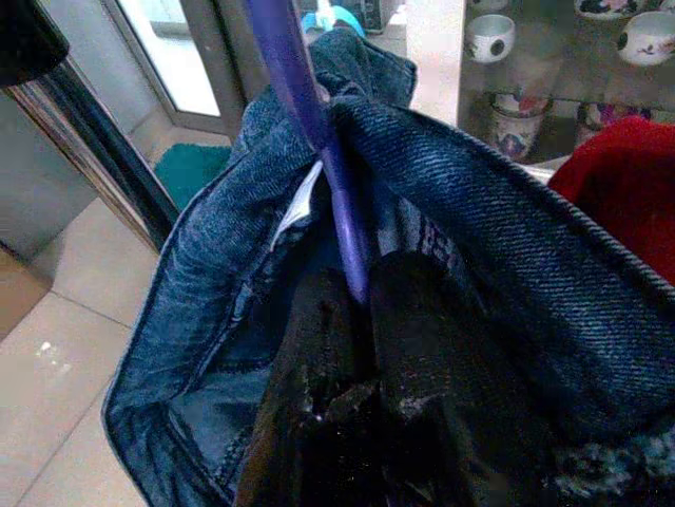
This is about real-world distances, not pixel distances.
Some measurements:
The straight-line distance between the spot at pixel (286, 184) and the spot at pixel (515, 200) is 50 mm.
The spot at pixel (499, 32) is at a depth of 452 mm.
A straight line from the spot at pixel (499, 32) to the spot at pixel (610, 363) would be 473 mm long.
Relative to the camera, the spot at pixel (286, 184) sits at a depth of 99 mm.
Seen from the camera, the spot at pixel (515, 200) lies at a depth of 74 mm.
